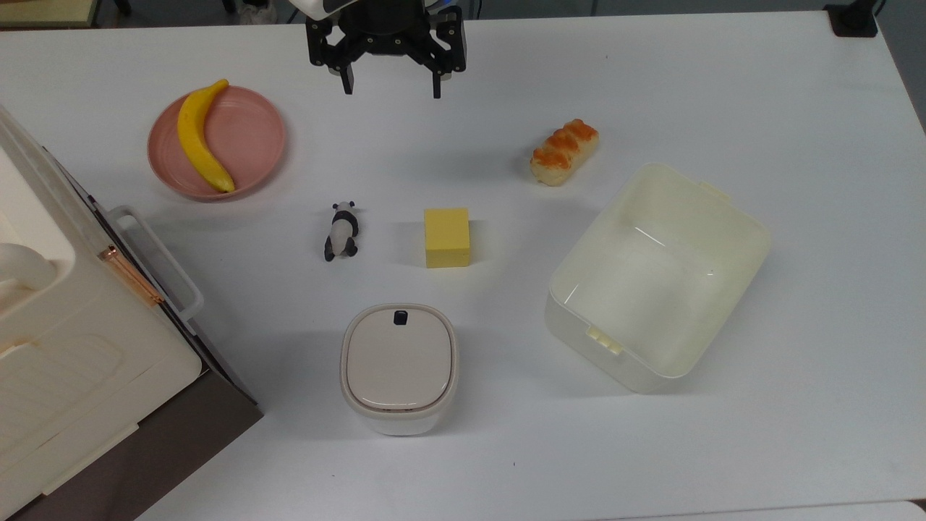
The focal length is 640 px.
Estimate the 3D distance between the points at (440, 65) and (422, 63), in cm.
2.0
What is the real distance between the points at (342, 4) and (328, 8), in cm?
6.3
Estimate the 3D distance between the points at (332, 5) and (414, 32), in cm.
11.4
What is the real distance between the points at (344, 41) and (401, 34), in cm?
6.6
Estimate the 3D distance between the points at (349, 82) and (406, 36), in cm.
9.9
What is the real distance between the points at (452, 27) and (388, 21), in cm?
6.4
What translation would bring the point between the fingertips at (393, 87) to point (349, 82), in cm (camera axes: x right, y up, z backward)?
-4.4, 0.1, 1.6
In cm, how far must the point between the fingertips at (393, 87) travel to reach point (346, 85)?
4.9
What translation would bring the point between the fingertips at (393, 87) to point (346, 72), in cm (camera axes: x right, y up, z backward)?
-4.4, 0.8, 2.9
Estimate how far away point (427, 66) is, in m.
0.631
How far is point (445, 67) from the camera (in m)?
0.639
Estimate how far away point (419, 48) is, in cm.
62.5
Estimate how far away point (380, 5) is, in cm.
53.3
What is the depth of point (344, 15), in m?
0.559
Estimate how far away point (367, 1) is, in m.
0.528
